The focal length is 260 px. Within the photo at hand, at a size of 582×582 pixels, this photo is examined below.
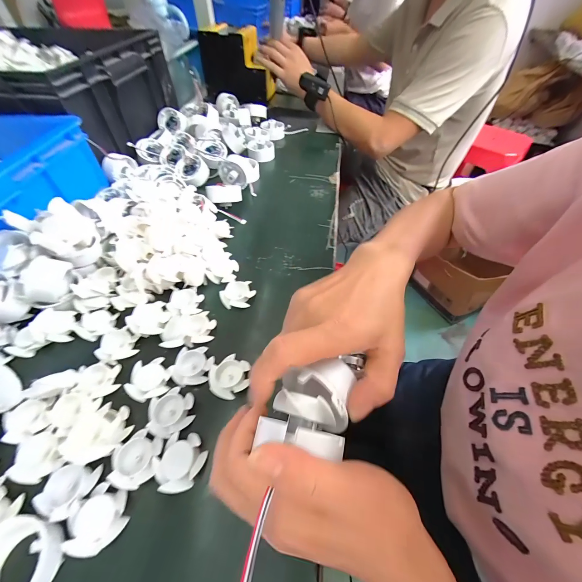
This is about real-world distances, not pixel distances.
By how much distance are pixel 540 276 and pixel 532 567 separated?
0.691 ft

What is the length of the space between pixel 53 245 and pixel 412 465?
1.724 ft

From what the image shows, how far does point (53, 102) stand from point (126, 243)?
23.5 cm

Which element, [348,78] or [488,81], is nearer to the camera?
[488,81]

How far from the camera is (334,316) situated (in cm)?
16.7

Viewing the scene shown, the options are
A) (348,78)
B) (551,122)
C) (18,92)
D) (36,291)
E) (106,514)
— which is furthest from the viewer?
(551,122)

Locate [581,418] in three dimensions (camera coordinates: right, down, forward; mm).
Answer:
(188, 82, 169)

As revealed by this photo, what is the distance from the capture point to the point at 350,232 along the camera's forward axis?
856 millimetres

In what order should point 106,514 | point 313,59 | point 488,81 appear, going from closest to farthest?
point 106,514
point 488,81
point 313,59

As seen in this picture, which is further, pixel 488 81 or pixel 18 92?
pixel 488 81

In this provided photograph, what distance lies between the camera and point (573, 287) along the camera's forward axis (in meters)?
0.191

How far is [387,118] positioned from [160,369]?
648 millimetres

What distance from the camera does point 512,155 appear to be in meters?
1.191

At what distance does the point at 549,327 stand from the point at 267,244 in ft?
1.059

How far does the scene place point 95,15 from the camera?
125.8cm

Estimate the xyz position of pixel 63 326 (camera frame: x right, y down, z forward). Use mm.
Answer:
(-254, 40, 292)

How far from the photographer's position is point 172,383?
0.265m

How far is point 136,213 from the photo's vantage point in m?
0.370

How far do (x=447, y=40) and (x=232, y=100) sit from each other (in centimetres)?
47.9

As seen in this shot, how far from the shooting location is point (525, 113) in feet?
5.725

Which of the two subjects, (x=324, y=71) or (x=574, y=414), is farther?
(x=324, y=71)

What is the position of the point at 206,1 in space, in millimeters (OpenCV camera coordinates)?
(-227, -773, 697)

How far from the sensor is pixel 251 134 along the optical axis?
56.5 cm
